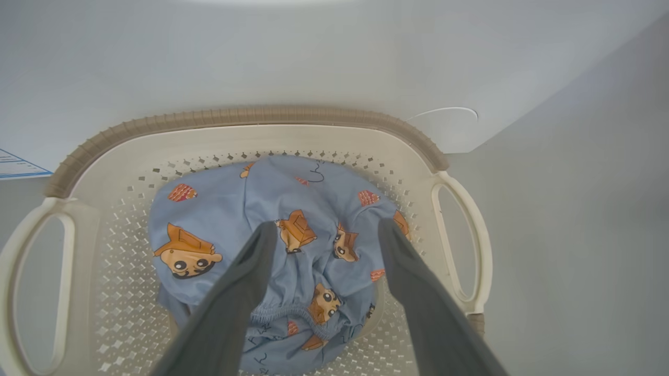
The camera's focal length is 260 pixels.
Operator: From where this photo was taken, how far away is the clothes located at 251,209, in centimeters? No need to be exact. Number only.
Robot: 20
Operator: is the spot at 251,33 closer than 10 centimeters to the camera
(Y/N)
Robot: N
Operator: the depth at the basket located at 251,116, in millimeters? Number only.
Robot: 201
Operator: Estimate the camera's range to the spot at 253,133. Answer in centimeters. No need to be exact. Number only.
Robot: 21
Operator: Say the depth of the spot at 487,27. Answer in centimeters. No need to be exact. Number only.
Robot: 15
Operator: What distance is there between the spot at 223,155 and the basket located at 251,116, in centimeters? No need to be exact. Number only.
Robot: 5
